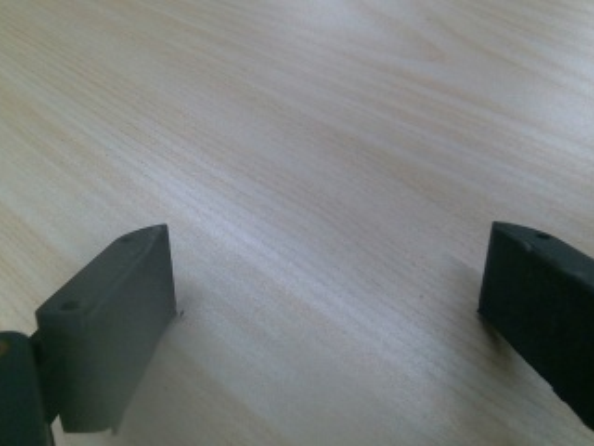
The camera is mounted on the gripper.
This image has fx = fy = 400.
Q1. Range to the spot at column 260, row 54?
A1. Roughly 14.9 cm.

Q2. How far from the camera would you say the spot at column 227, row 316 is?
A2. Roughly 10.2 cm.

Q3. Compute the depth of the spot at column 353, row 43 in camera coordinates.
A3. Roughly 15.2 cm.

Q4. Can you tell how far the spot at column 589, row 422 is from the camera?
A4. Roughly 6.4 cm.

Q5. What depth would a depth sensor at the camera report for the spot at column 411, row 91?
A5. Roughly 14.0 cm.

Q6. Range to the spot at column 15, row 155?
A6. Roughly 12.6 cm.

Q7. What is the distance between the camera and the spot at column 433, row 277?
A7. Roughly 10.7 cm.

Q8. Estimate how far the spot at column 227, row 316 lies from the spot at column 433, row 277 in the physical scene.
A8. Roughly 5.5 cm.

